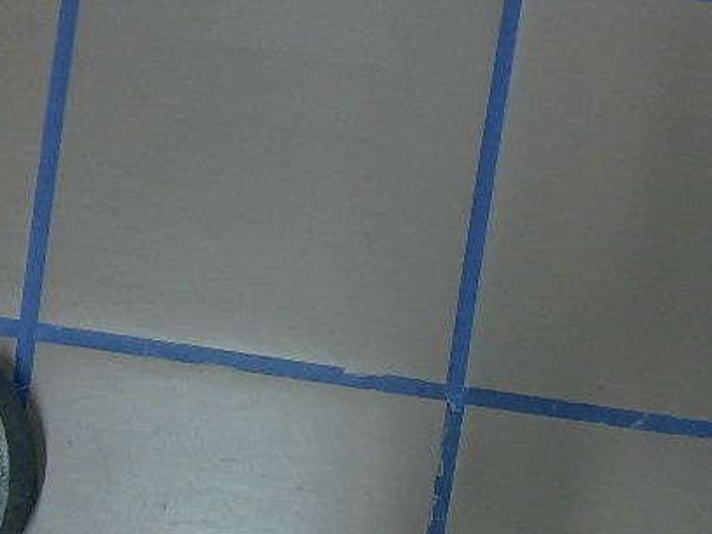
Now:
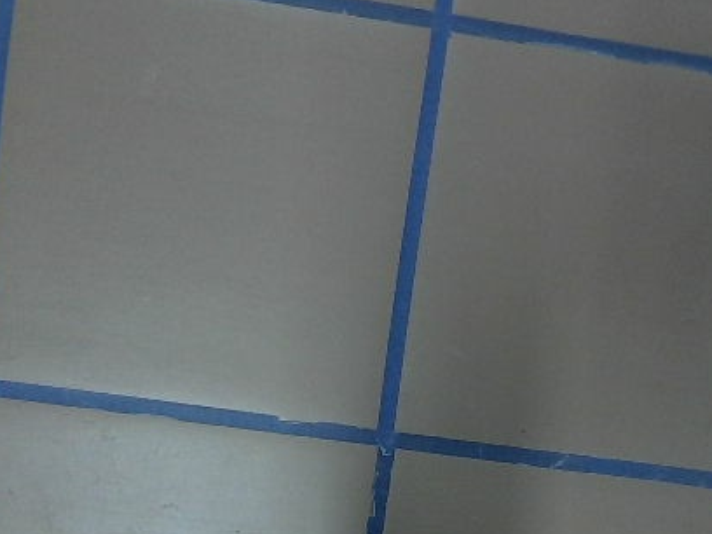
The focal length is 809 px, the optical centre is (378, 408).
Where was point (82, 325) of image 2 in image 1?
[147, 271]
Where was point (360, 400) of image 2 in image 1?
[429, 353]
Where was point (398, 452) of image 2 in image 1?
[468, 409]
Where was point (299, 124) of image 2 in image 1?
[371, 68]
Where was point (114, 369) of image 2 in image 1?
[177, 317]
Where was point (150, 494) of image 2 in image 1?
[211, 447]
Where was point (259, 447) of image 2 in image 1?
[323, 400]
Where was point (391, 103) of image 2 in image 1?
[466, 47]
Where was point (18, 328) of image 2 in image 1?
[82, 274]
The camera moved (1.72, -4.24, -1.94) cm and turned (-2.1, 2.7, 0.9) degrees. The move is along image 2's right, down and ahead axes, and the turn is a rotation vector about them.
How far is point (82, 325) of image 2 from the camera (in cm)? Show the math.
Same point in image 1: (147, 271)
Lens distortion: small
With the camera's turn undone = (147, 271) rotated by (2.1, -2.7, -0.9) degrees = (101, 242)
Parallax in y = 242 - 325 = -83 px
Pixels from centre = 242 - 408 = -166 px
Depth = (focal length * move down - pixels from centre * move ahead) / parallax = (809 * (-4.24) - (-166) * (-1.94)) / (-83) = (-3430.16 - 322.04) / (-83) = -3752.2 / (-83) = 45.2 cm
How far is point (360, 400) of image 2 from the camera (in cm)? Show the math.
Same point in image 1: (429, 353)
Lens distortion: small
With the camera's turn undone = (429, 353) rotated by (2.1, -2.7, -0.9) degrees = (390, 323)
Parallax in y = 323 - 400 = -77 px
Pixels from centre = 323 - 408 = -85 px
Depth = (focal length * move down - pixels from centre * move ahead) / parallax = (809 * (-4.24) - (-85) * (-1.94)) / (-77) = (-3430.16 - 164.9) / (-77) = -3595.06 / (-77) = 46.7 cm
